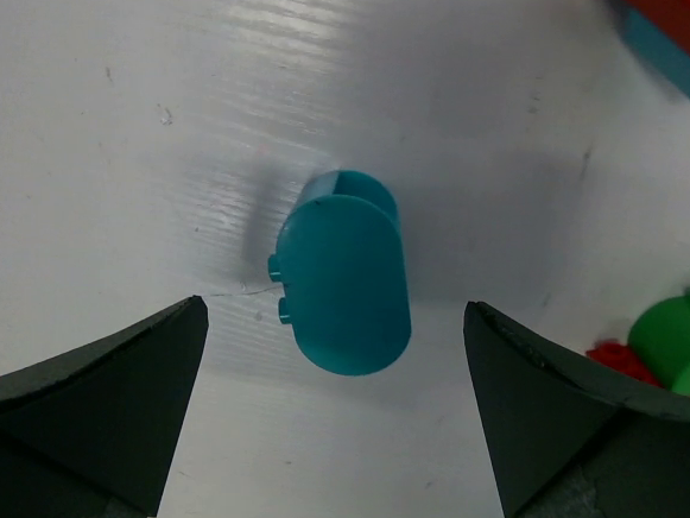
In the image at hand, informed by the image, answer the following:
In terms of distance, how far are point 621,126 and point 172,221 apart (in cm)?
15.9

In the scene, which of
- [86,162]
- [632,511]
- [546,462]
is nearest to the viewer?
[632,511]

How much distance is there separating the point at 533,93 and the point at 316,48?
7.1 centimetres

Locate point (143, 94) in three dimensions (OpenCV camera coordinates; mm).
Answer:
(-68, -55, 155)

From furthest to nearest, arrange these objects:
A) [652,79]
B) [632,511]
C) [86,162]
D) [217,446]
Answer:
[217,446]
[86,162]
[652,79]
[632,511]

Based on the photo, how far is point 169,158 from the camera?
0.536 ft

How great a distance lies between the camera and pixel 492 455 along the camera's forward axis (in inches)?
4.77

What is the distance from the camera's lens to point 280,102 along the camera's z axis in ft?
0.502

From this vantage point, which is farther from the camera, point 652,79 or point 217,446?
point 217,446

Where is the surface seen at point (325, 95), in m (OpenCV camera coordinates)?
(-0.006, -0.053, 0.151)

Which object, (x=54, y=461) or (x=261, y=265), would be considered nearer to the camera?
(x=54, y=461)

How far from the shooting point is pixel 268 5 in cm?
14.1

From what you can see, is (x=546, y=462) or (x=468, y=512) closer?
(x=546, y=462)

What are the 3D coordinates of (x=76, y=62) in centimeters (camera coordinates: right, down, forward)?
(-8.9, -6.5, 15.2)

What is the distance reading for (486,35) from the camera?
0.460ft

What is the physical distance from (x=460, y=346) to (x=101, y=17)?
17.2 cm

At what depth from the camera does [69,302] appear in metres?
0.191

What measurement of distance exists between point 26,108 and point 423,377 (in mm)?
178

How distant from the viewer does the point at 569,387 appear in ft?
0.261

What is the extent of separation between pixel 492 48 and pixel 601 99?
39 millimetres

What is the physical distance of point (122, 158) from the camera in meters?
0.165

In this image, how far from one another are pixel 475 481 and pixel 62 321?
0.197 meters

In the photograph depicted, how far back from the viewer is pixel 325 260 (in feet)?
0.460
